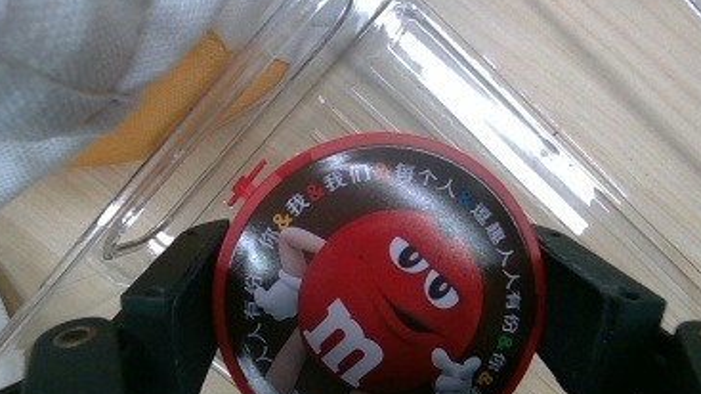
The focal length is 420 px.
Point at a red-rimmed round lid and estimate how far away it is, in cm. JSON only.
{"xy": [379, 272], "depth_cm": 6.9}
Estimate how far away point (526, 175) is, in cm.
15.8
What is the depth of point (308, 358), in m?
0.071
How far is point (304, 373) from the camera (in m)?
0.072
